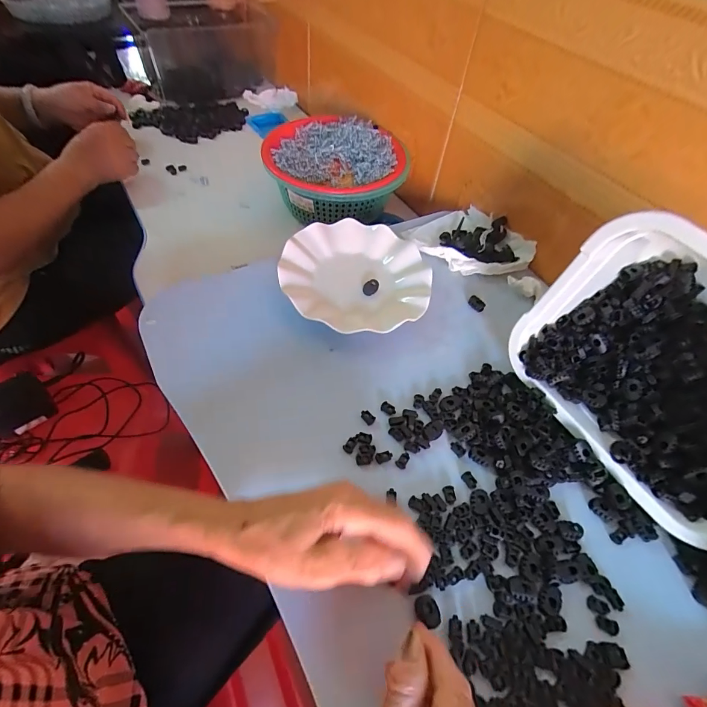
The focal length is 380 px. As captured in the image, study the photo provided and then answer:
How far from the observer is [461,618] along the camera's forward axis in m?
0.29

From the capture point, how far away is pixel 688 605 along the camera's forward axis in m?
0.31

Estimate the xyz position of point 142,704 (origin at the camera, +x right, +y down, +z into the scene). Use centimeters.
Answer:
(-17.2, 28.6, 31.1)

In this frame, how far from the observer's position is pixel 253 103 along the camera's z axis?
3.126 feet

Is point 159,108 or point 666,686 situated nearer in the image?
point 666,686

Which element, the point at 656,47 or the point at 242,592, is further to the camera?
the point at 242,592

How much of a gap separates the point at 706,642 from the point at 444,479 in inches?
8.76

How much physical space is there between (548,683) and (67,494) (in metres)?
0.37

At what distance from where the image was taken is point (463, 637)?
282 mm

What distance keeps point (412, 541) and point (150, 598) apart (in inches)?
13.47

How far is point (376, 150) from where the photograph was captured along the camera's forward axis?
0.63 meters

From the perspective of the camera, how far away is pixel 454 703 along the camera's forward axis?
210 millimetres

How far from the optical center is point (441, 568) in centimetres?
30.7

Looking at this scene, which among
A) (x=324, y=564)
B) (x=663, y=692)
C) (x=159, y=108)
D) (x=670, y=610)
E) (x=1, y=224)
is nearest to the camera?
(x=324, y=564)

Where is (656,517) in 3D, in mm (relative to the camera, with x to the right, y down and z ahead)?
(264, 143, 333)

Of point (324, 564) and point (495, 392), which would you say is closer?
point (324, 564)

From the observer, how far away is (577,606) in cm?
30.0

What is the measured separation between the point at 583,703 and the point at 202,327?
45.5 centimetres

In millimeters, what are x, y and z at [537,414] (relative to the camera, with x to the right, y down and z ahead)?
(186, 62, 386)

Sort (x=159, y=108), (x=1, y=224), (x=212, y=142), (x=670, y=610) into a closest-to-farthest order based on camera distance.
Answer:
(x=670, y=610), (x=1, y=224), (x=212, y=142), (x=159, y=108)

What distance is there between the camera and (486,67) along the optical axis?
472 millimetres

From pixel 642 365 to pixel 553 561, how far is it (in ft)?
0.69

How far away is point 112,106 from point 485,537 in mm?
974
